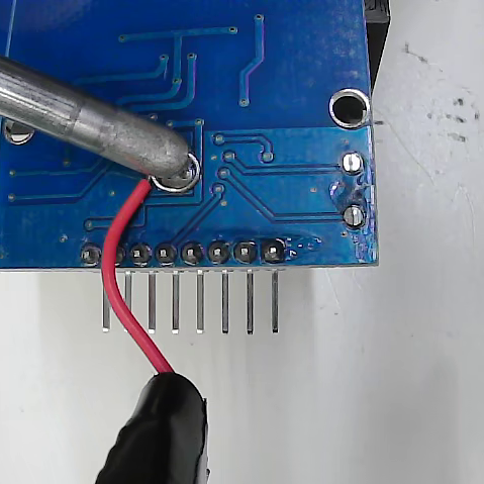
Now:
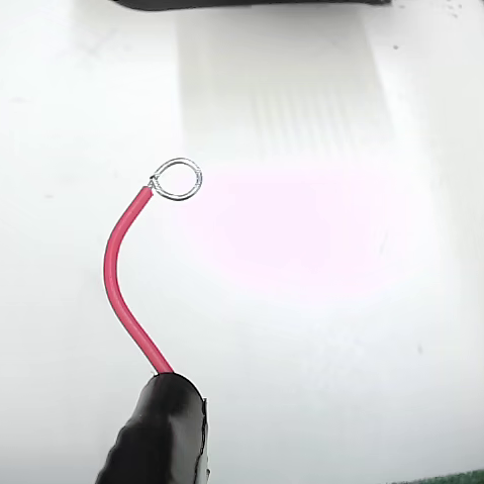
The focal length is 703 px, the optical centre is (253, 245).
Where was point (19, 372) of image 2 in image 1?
out of view
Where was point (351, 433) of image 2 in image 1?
out of view
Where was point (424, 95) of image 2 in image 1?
[378, 309]
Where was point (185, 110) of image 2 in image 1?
[45, 322]
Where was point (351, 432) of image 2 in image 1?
out of view
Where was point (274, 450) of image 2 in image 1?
out of view
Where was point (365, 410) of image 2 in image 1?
out of view
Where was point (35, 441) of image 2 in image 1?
out of view
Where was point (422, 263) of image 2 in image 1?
out of view
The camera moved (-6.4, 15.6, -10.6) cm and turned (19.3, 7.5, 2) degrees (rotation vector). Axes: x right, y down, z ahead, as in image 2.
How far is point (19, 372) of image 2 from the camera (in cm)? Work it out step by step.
In image 1: out of view, so can't triangulate
Depth ≈ 24.2 cm
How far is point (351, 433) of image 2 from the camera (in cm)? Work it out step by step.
In image 1: out of view, so can't triangulate
Depth ≈ 23.6 cm
